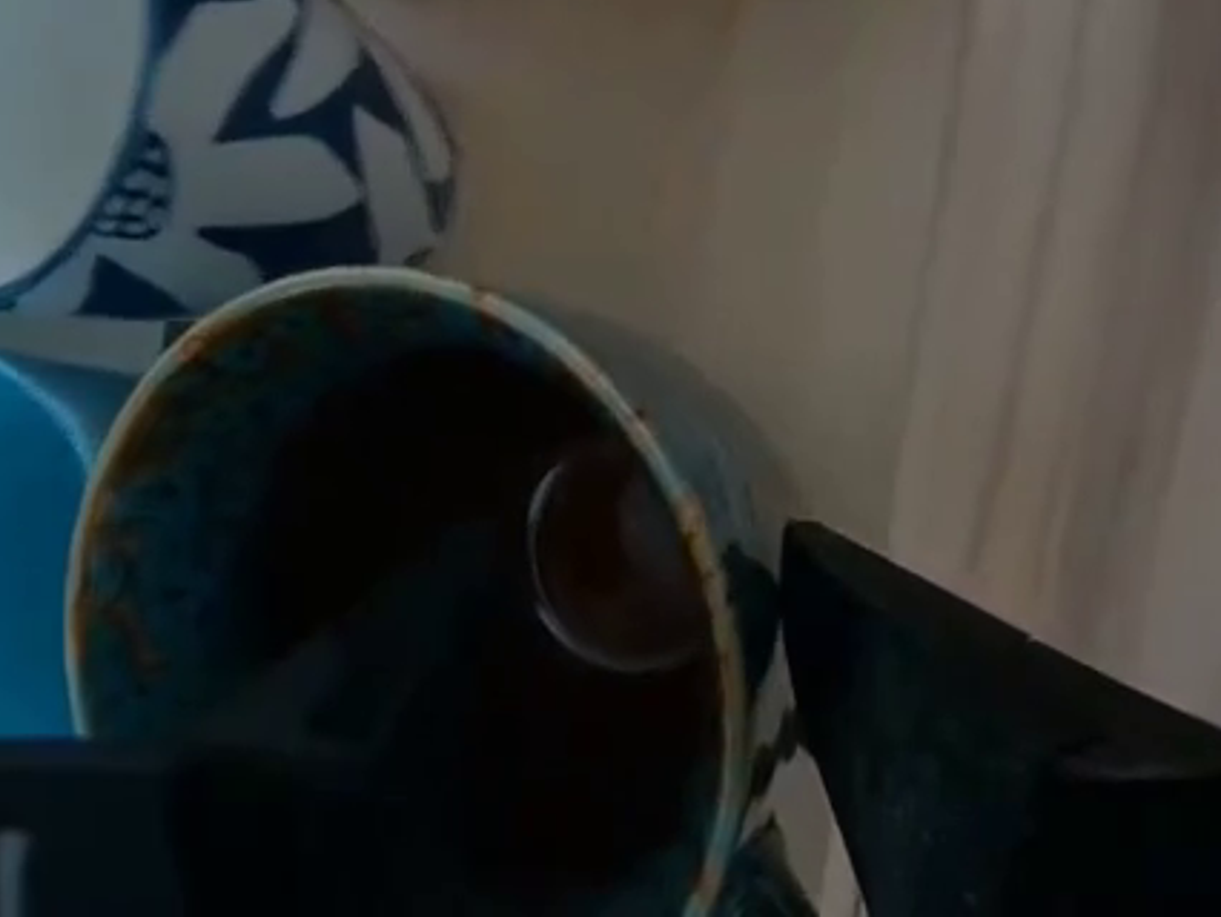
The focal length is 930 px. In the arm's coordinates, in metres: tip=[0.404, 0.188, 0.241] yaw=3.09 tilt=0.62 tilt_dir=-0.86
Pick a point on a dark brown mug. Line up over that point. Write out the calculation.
Dark brown mug: pixel (425, 600)
Going straight down, the gripper lands at: (911, 516)
Gap right in the picture ≈ -0.009 m
Gap up in the picture ≈ 0.000 m
Picture right, in the arm's axes = (cos(yaw), sin(yaw)) = (cos(3.09), sin(3.09)) = (-0.999, 0.052)
Picture up, in the arm's axes = (-sin(yaw), cos(yaw)) = (-0.052, -0.999)
Move = gap right × picture right + gap up × picture up = -0.009 × (-0.999, 0.052) + 0.000 × (-0.052, -0.999) = (0.009, 0.000) m
New position = tip + move = (0.404, 0.188) + (0.009, 0.000) = (0.413, 0.188) m
Length of the move = √(0.009² + 0.000²) = 0.009 m
Lined up before moving (within 0.02 m)? 0.009 < 0.02, so yes
